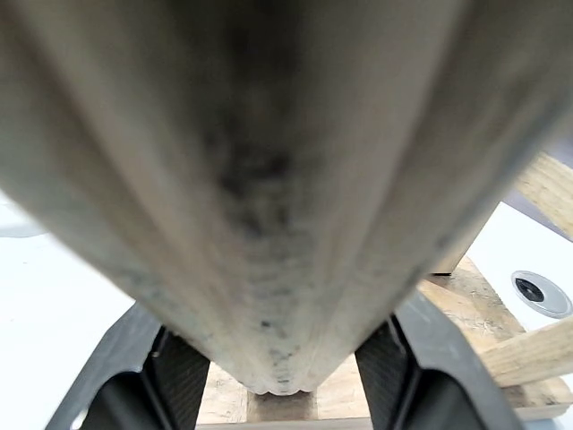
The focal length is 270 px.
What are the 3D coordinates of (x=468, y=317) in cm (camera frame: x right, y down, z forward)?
(13.3, 6.2, 19.6)

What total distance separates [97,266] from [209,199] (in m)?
0.024

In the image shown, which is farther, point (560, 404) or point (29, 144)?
point (560, 404)

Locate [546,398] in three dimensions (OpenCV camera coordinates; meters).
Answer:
(0.148, 0.094, 0.149)

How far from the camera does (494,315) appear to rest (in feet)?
0.665

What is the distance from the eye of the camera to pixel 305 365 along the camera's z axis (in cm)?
8.0

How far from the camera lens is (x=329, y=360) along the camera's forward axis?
82mm

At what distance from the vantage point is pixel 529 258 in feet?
0.990

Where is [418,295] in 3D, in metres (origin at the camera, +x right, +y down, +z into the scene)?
(0.034, 0.016, 0.069)

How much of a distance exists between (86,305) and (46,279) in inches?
1.91

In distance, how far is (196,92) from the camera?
2.7 cm

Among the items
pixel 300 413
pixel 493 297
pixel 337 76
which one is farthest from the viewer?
pixel 493 297

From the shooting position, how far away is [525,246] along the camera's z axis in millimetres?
317

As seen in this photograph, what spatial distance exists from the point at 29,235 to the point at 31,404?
0.554 ft

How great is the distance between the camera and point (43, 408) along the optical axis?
0.522ft

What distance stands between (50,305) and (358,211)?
0.862 feet

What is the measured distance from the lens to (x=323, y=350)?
0.239 ft

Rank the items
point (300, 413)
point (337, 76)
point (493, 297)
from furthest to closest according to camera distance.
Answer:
point (493, 297) → point (300, 413) → point (337, 76)

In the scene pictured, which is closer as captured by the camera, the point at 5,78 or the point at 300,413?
the point at 5,78

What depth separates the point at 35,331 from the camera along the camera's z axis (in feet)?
0.630

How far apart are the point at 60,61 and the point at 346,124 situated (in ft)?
0.095

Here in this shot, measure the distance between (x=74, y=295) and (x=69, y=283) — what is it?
15mm

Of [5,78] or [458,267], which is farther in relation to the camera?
[458,267]
